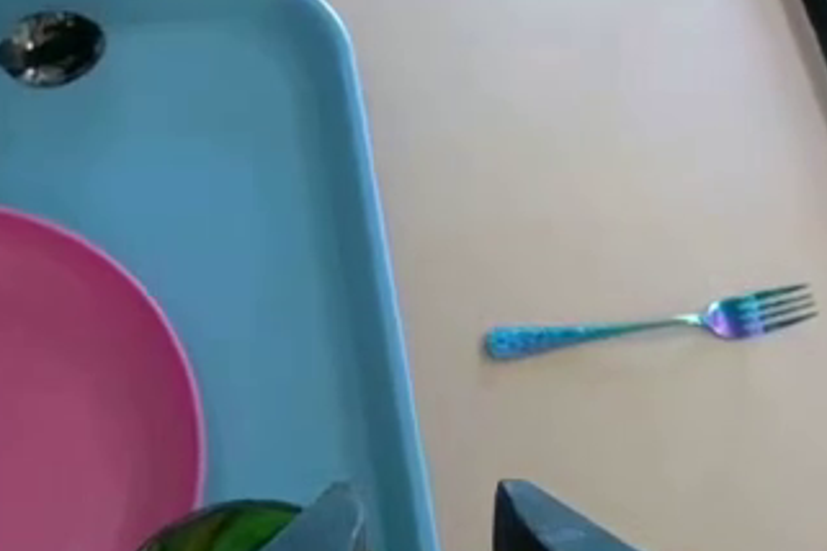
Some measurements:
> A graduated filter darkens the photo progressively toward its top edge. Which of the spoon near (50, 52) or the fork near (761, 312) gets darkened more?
the spoon
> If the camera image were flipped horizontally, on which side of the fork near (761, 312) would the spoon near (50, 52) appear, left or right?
right
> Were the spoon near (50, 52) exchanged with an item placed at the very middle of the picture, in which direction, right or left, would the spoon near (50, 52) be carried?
right
